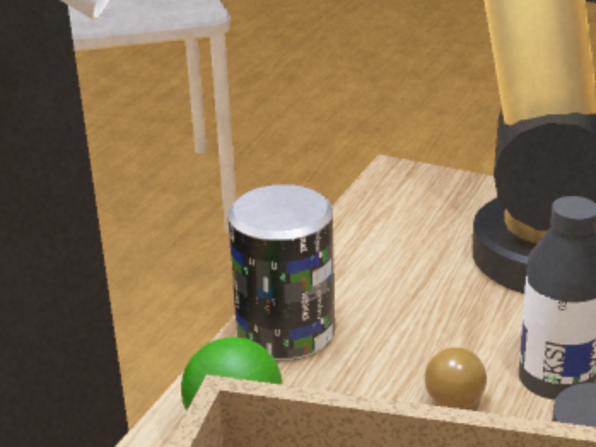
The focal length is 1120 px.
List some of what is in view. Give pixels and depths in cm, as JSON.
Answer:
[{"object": "bottle", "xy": [564, 301], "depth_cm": 72.6}, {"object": "ball", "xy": [455, 377], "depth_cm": 73.9}]

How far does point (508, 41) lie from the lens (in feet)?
2.65

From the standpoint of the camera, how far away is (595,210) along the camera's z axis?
0.72 m

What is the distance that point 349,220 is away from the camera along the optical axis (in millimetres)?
989

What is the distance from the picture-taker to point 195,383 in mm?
717

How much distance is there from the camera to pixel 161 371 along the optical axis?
1937 millimetres

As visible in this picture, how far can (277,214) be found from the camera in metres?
0.78

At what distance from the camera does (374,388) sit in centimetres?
78.8

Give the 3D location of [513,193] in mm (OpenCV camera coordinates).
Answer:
(164, -23, 844)

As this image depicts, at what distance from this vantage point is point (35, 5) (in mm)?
1148

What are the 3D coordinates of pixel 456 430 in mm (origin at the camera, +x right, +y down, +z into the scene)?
(92, 120, 643)
